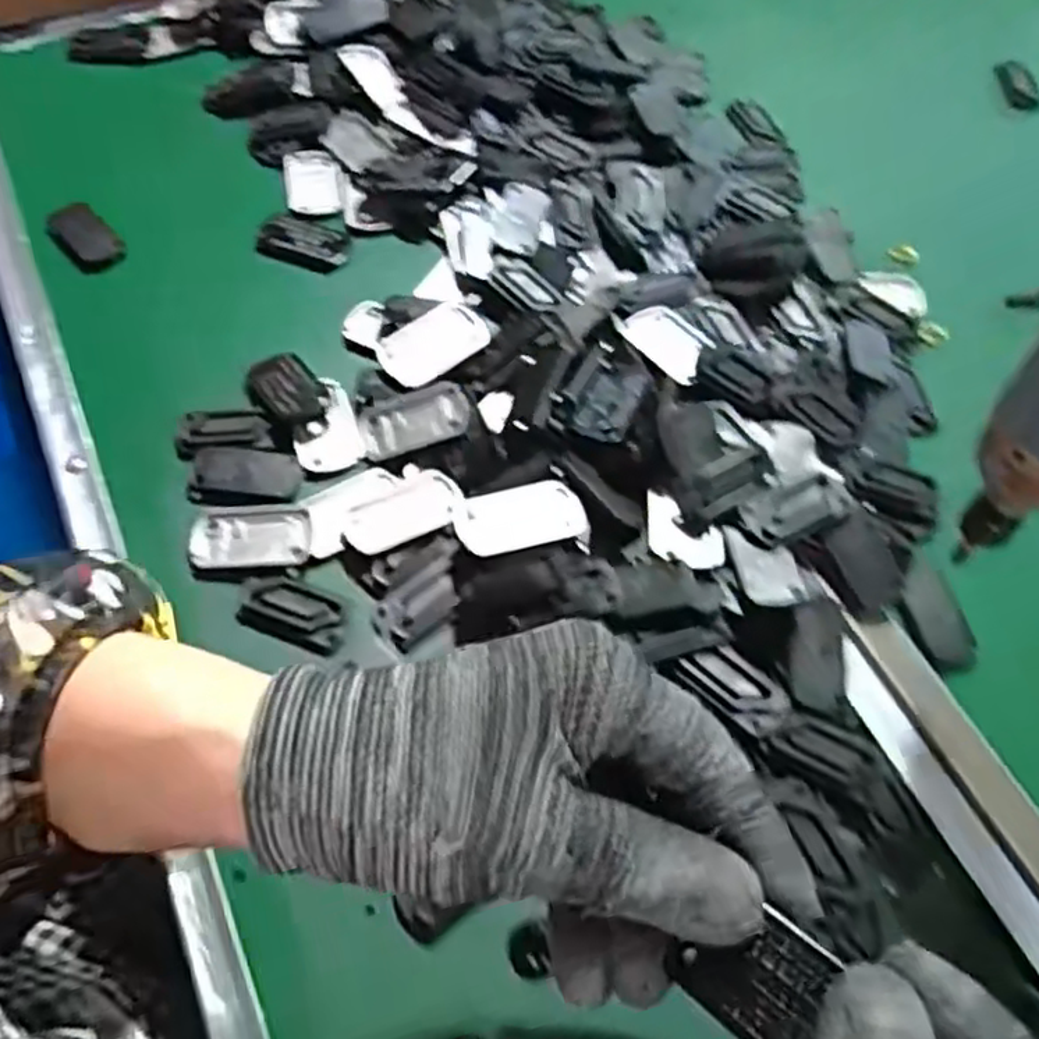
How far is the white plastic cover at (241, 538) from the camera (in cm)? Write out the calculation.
Endpoints: (188, 540), (311, 534)
True size ≈ 5.4 cm
Apparent size = √((311 - 188)² + (540 - 534)²) = 123 px
Focal length ≈ 870 px
Distance = focal length × true size / apparent size = 870 × 5.4 / 123 = 38.2 cm
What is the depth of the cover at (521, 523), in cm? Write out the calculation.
Endpoints: (453, 529), (585, 510)
True size ≈ 5.8 cm
Apparent size = √((585 - 453)² + (529 - 510)²) = 133 px
Distance = focal length × true size / apparent size = 870 × 5.8 / 133 = 37.9 cm
